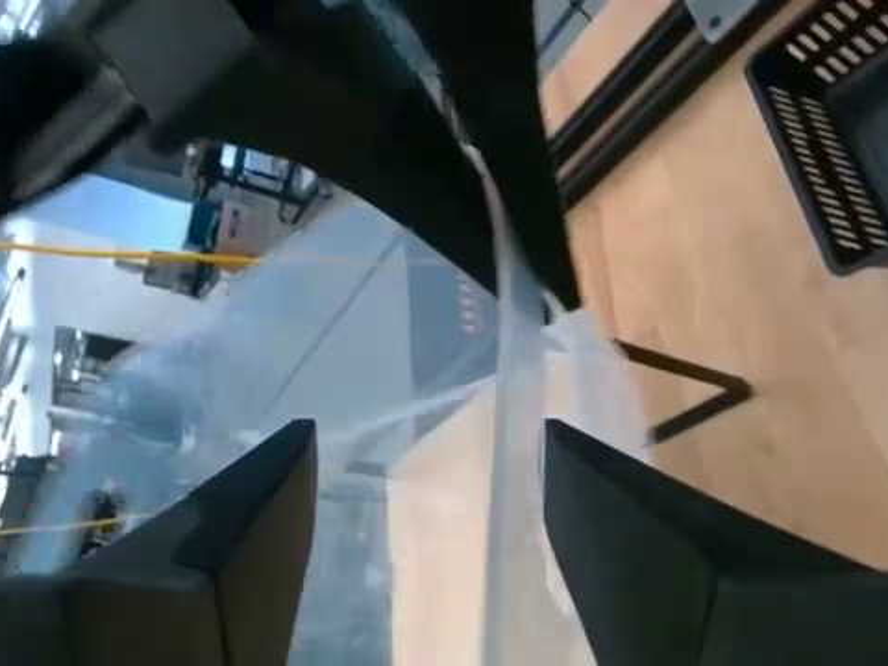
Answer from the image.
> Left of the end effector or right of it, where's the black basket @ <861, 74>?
right
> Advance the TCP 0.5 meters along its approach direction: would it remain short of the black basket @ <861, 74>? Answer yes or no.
no
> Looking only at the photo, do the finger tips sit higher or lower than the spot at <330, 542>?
higher
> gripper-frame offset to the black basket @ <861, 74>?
0.257 meters to the right, then 0.081 meters up, then 0.267 meters forward
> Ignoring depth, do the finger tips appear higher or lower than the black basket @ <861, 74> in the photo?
lower
